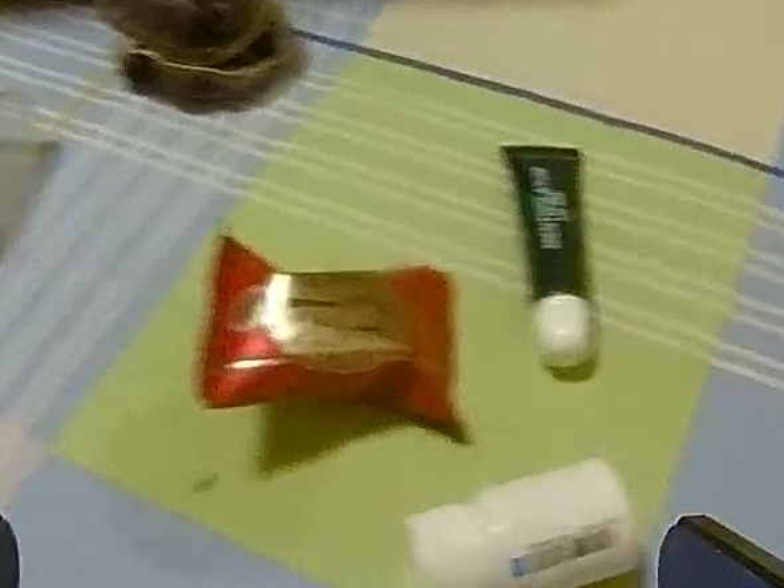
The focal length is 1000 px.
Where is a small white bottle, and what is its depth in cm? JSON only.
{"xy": [520, 540], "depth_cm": 20.2}
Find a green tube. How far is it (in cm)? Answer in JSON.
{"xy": [552, 230], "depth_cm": 27.1}
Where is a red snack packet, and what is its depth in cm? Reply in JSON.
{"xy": [332, 334], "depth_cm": 23.3}
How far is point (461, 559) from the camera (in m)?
0.202
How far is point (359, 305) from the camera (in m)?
0.240
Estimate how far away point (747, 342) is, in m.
0.257
